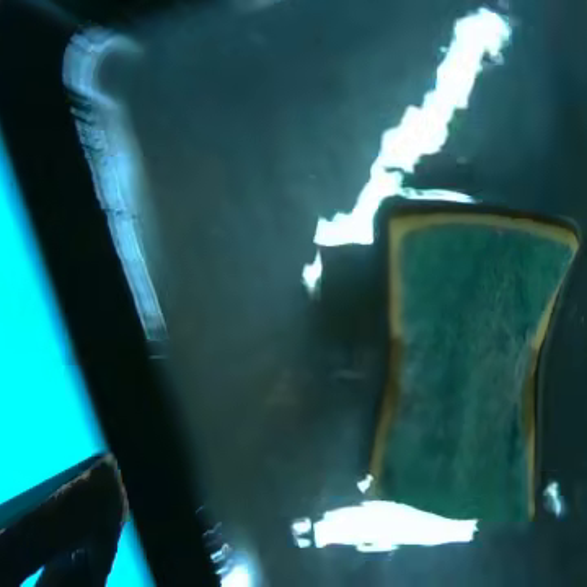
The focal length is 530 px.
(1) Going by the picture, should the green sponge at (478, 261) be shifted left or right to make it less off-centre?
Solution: left
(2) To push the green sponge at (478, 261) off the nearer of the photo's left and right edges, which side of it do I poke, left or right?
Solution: left
